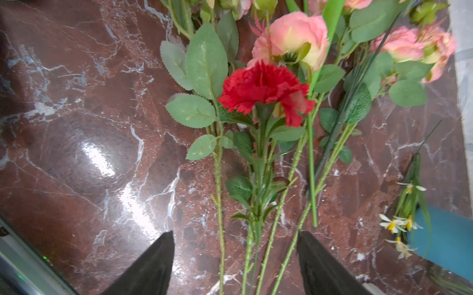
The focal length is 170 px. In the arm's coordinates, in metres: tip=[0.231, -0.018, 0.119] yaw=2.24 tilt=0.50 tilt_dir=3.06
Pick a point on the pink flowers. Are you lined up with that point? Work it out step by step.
Pink flowers: at (300, 38)
Going straight down, the gripper lands at: (203, 181)
Offset right in the picture ≈ 0.081 m
Offset up in the picture ≈ 0.136 m
Picture right, in the arm's axes = (cos(yaw), sin(yaw)) = (cos(2.24), sin(2.24)) = (-0.620, 0.784)
Picture up, in the arm's axes = (-sin(yaw), cos(yaw)) = (-0.784, -0.620)
Move = offset right × picture right + offset up × picture up = 0.081 × (-0.620, 0.784) + 0.136 × (-0.784, -0.620) = (-0.157, -0.021) m
Goal = tip + move = (0.231, -0.018) + (-0.157, -0.021) = (0.074, -0.039) m
Length of the move = √((-0.157)² + (-0.021)²) = 0.158 m
Lined up (within 0.02 m)? 0.158 ≥ 0.02, so no
